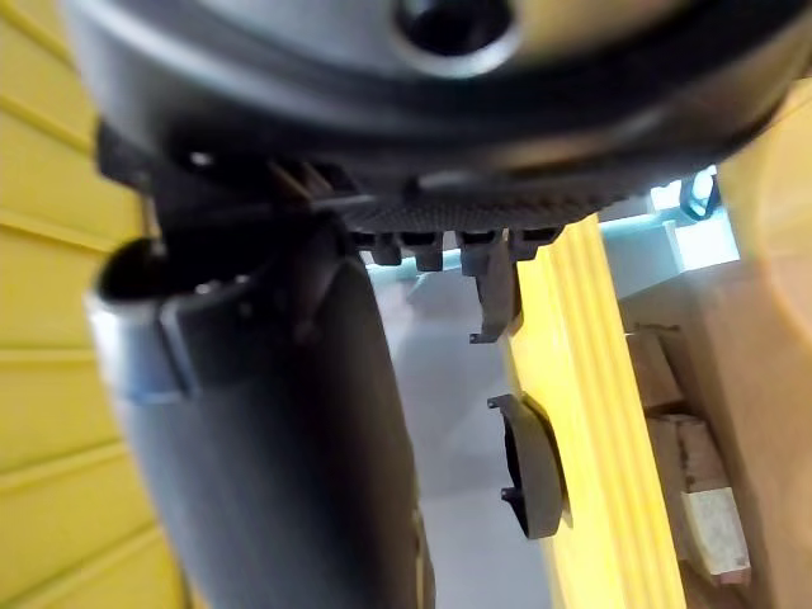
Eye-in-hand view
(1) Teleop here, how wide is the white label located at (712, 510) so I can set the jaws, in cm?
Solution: ~5.6 centimetres
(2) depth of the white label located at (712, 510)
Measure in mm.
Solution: ~445 millimetres
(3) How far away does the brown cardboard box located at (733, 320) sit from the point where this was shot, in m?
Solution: ~0.462 metres
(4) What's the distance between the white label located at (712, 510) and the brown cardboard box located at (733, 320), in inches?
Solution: ~8.9 inches
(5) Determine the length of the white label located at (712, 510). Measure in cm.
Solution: ~9.8 centimetres
